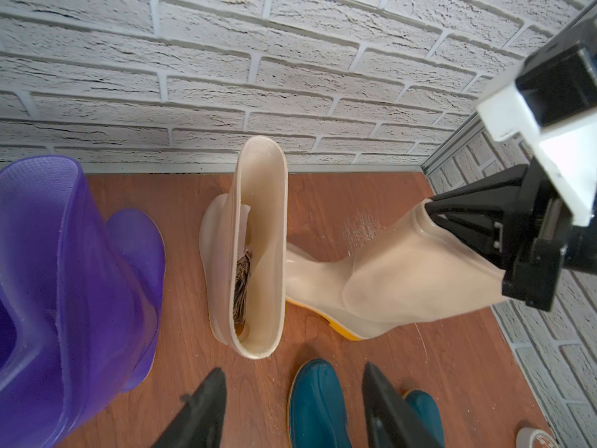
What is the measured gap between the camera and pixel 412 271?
0.887 feet

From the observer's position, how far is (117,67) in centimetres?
35.0

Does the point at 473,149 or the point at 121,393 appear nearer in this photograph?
the point at 121,393

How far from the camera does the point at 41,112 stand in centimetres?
36.8

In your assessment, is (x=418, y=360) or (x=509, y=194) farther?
(x=418, y=360)

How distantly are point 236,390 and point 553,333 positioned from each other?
0.682 metres

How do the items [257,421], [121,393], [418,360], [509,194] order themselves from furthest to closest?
[418,360]
[257,421]
[121,393]
[509,194]

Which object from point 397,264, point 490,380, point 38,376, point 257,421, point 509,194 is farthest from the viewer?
point 490,380

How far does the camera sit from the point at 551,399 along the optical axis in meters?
0.564

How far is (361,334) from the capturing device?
1.307ft

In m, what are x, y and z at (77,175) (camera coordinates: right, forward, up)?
(-0.148, 0.168, 0.030)

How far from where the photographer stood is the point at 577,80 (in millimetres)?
133

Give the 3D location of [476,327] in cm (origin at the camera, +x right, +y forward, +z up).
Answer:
(40.5, 56.8, -22.1)

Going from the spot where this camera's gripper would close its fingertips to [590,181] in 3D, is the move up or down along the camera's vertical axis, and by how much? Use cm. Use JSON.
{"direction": "up", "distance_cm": 7.7}

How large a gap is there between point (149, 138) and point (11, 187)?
13.12 inches

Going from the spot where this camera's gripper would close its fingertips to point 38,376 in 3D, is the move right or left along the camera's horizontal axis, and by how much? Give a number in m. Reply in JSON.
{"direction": "left", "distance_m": 0.139}

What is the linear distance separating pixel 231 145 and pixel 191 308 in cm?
30.6

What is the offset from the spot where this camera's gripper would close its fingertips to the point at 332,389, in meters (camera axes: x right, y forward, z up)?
(0.052, 0.279, -0.180)

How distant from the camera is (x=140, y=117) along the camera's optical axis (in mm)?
418

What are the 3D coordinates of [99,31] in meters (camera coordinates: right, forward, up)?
(-0.245, 0.314, 0.221)

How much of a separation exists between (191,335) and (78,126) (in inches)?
14.06

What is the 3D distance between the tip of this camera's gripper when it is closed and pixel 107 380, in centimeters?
14.6

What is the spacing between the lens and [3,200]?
0.154m

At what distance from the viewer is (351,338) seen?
45.6 centimetres

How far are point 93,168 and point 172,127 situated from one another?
6.38 inches

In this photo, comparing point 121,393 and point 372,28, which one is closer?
point 121,393

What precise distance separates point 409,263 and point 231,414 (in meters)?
0.317
